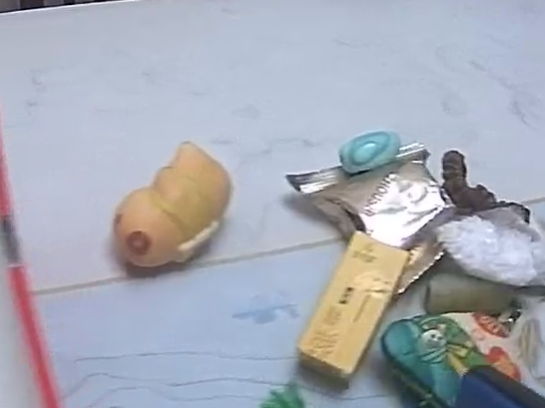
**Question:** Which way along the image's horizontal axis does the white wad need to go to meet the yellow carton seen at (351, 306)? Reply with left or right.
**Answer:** left

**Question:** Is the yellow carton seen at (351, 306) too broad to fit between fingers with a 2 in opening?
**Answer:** nope

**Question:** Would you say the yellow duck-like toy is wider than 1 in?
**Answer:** yep

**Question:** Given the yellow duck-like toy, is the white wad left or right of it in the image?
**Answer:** right

